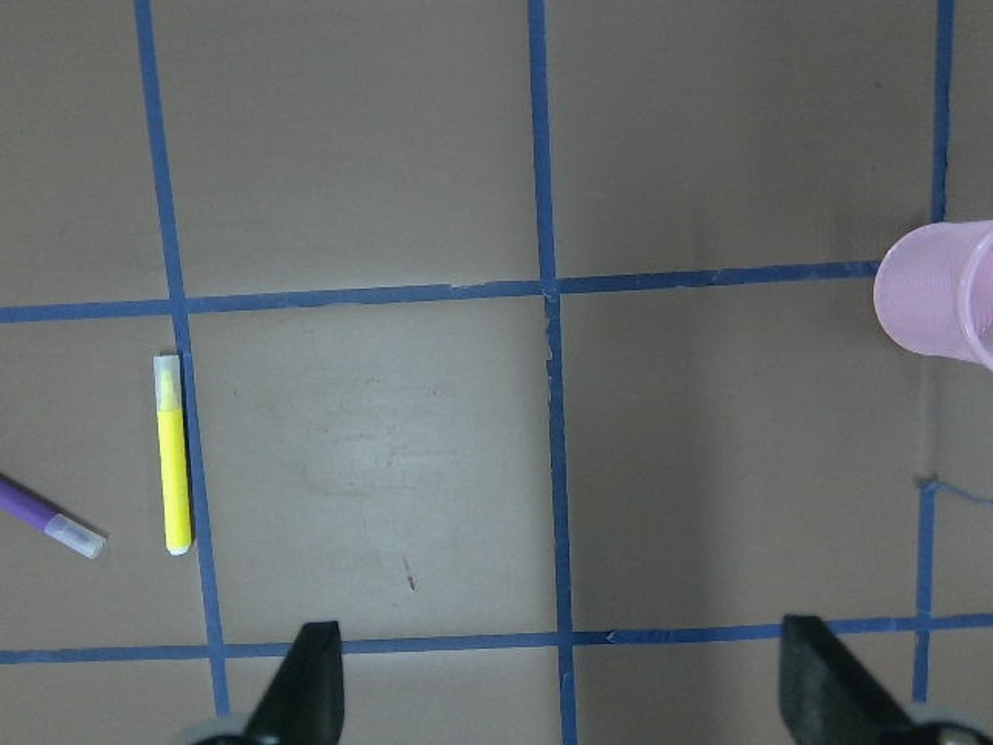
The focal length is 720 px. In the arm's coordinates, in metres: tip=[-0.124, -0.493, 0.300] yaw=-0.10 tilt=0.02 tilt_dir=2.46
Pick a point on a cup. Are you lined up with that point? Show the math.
Cup: at (937, 294)
Going straight down, the gripper lands at: (531, 414)
Error right in the picture ≈ 0.214 m
Error up in the picture ≈ 0.074 m
Picture right, in the arm's axes = (cos(yaw), sin(yaw)) = (cos(-0.10), sin(-0.10)) = (0.995, -0.100)
Picture up, in the arm's axes = (-sin(yaw), cos(yaw)) = (0.100, 0.995)
Move = error right * picture right + error up * picture up = 0.214 * (0.995, -0.100) + 0.074 * (0.100, 0.995) = (0.220, 0.052) m
Goal = tip + move = (-0.124, -0.493) + (0.220, 0.052) = (0.096, -0.441) m
Length of the move = sqrt(0.220^2 + 0.052^2) = 0.226 m
Lined up (within 0.02 m)? 0.226 >= 0.02, so no
